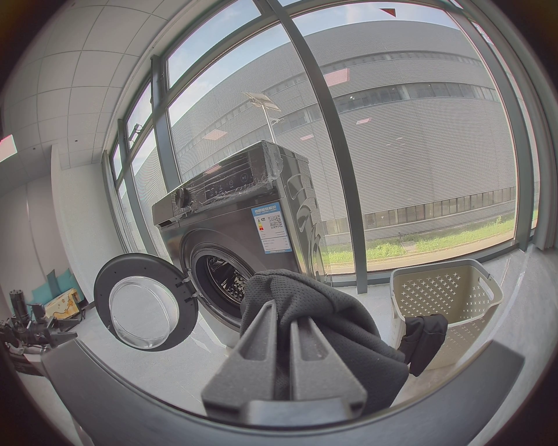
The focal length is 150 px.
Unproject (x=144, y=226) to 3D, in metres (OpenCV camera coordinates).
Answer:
(-2.229, 0.058, 2.003)

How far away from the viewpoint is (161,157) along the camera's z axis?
3.911ft

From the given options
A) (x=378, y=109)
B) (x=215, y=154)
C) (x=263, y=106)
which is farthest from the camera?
(x=215, y=154)

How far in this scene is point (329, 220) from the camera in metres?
0.913

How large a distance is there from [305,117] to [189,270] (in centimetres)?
100.1

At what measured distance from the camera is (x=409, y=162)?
24.88 inches

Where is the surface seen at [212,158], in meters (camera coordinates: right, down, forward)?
(-0.552, -0.537, 1.133)

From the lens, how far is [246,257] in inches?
15.29

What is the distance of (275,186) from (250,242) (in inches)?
5.70

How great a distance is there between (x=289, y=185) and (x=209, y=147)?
111.9 centimetres

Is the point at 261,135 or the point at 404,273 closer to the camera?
the point at 404,273

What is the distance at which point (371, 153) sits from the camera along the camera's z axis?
703mm

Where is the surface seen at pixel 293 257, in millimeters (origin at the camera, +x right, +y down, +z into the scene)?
(33, 76, 325)

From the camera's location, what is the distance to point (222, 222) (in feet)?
1.215

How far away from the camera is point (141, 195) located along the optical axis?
5.943ft

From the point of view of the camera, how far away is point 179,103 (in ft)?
3.704

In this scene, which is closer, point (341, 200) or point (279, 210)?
point (279, 210)

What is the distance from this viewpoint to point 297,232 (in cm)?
33.8

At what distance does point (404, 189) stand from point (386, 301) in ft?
2.135

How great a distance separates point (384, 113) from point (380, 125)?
7.5cm

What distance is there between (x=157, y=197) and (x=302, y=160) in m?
1.874

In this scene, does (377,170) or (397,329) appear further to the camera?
(377,170)

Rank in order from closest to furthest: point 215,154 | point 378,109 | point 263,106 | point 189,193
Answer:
1. point 189,193
2. point 378,109
3. point 263,106
4. point 215,154
